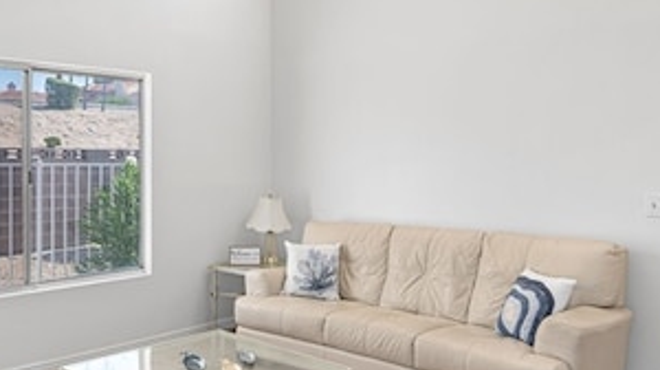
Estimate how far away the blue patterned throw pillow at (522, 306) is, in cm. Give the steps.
Edge pixels: (543, 280), (507, 338)
Physical span: about 33.8 cm
Span in pixels = sqrt((543 - 507)^2 + (338 - 280)^2) = 68 px
Focal length: about 670 px
Depth = focal length * physical span / span in pixels = 670 * 33.8 / 68 = 333.0 cm
